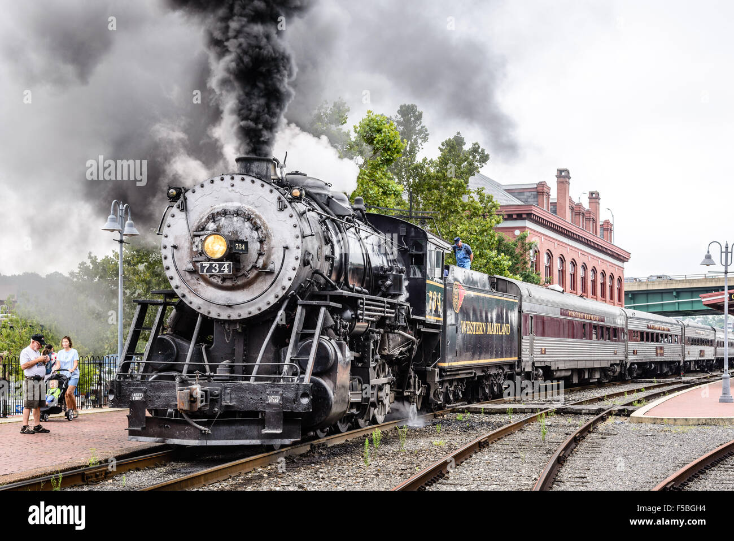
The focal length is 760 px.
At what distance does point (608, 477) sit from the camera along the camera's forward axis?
786cm

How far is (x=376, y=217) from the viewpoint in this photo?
1245 cm

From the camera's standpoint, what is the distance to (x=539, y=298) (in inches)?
766

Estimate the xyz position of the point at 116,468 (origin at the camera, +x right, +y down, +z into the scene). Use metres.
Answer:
(-2.56, 2.02, 7.71)

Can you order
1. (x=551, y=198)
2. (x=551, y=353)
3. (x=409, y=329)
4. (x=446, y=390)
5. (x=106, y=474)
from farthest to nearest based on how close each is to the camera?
(x=551, y=198), (x=551, y=353), (x=446, y=390), (x=409, y=329), (x=106, y=474)

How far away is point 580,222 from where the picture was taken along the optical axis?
54281 mm

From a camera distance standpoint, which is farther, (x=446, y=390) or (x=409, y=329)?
(x=446, y=390)

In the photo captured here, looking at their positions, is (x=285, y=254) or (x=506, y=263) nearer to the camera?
(x=285, y=254)

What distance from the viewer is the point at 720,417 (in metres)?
12.8

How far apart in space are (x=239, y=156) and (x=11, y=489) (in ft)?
14.7

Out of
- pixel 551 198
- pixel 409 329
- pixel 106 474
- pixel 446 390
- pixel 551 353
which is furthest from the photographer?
pixel 551 198

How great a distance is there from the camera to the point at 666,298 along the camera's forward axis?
61594mm

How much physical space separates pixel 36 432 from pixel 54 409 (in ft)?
4.96

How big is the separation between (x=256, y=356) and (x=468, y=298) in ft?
20.9

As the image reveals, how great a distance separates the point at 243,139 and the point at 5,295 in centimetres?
6870

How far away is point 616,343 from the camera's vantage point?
88.5 ft

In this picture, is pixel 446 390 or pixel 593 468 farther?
pixel 446 390

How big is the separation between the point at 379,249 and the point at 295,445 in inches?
137

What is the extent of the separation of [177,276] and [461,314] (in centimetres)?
635

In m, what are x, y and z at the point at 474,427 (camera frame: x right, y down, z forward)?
(1.74, 2.53, 12.23)

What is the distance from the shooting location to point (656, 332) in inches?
1284

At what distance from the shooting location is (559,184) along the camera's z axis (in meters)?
51.6
